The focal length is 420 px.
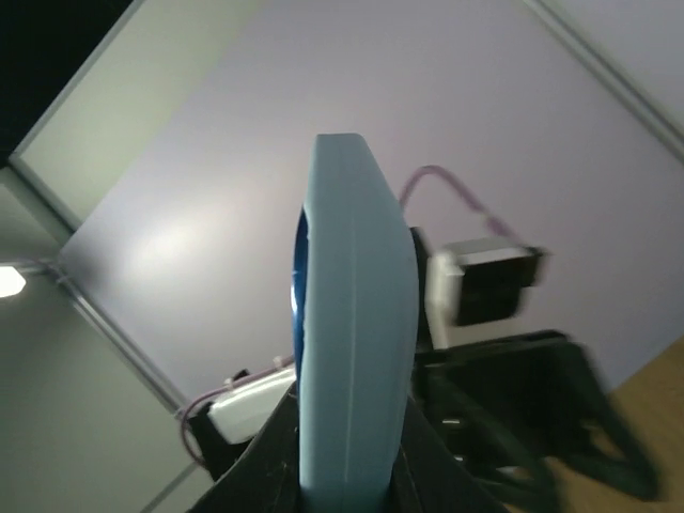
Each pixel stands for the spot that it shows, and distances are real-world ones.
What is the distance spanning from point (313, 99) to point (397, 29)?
0.642 feet

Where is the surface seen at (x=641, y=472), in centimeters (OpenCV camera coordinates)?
(12.2, 8.8, 16.9)

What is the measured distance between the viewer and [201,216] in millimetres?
841

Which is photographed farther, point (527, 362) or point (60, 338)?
point (60, 338)

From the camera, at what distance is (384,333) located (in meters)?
0.050

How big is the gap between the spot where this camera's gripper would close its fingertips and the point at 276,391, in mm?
351

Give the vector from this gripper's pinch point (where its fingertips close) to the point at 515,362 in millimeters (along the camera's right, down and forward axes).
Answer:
(93, 24, 130)

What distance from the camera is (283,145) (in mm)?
802

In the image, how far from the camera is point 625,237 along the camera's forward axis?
28.49 inches

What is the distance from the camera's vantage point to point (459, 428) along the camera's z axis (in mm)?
214

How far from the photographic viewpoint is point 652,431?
57.4 centimetres

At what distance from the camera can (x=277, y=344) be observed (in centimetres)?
84.3

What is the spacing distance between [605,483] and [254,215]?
723 mm

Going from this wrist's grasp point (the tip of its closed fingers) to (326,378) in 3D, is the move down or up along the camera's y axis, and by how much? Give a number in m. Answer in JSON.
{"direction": "up", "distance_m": 0.018}

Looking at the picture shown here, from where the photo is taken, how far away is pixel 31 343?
0.908 meters

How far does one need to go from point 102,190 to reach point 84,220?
78 millimetres

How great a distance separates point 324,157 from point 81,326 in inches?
39.77

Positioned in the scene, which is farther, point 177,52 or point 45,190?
point 45,190

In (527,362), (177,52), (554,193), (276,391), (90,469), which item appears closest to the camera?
(527,362)

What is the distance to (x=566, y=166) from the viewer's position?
0.729 meters

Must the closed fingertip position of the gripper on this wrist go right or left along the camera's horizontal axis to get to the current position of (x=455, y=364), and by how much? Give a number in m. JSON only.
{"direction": "right", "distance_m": 0.058}

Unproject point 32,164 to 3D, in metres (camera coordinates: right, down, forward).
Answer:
(-0.706, -0.214, 0.939)

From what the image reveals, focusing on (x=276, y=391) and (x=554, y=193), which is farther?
(x=554, y=193)

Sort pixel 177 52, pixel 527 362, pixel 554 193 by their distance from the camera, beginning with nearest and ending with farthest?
pixel 527 362 < pixel 554 193 < pixel 177 52

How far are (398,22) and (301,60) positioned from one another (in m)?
0.188

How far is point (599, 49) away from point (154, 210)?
87.0 centimetres

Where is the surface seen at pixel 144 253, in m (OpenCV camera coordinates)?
(-0.415, -0.009, 0.869)
